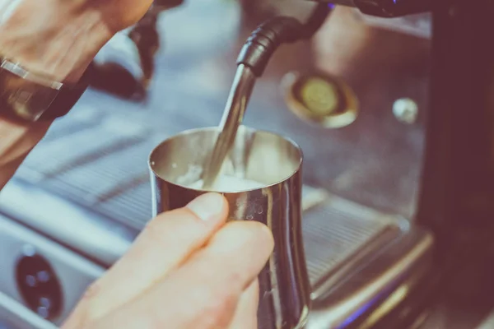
**Question:** camera to the steam wand located at (248, 78) distance pls
(in cm)
**Answer:** 51.2 centimetres.

